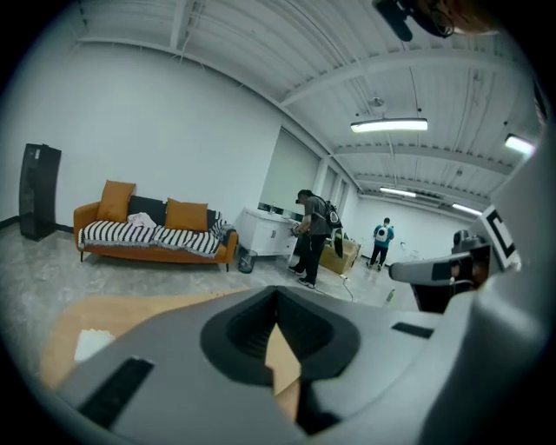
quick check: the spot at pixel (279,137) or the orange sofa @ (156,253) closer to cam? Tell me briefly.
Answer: The orange sofa @ (156,253), I think.
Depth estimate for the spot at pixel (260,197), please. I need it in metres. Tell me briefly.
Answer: 2.46m.
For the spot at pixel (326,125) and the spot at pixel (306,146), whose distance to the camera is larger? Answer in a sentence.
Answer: That's the spot at pixel (306,146).
